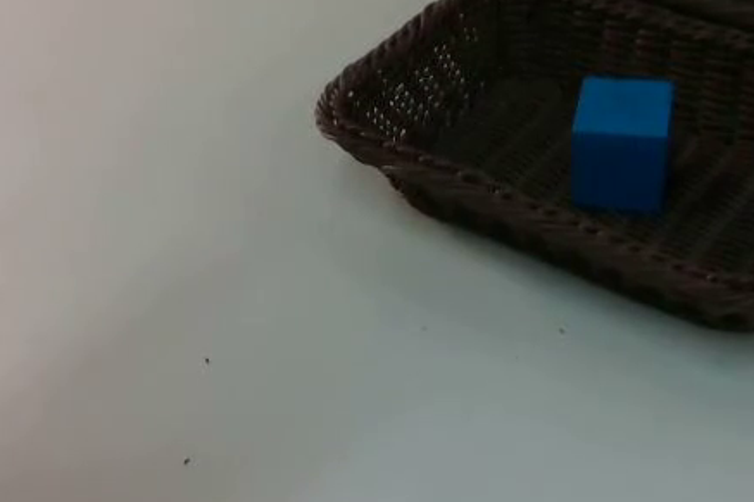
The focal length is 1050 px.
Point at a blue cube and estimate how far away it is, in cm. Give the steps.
Position in the image: (622, 125)
Endpoints: (616, 209), (625, 80)
Apparent size = sqrt((625 - 616)**2 + (209 - 80)**2) = 129 px
Actual size ~ 6.8 cm
Depth = focal length * actual size / apparent size = 1050 * 6.8 / 129 = 55.3 cm
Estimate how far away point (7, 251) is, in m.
0.606
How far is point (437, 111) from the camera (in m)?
0.634
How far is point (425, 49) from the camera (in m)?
0.621
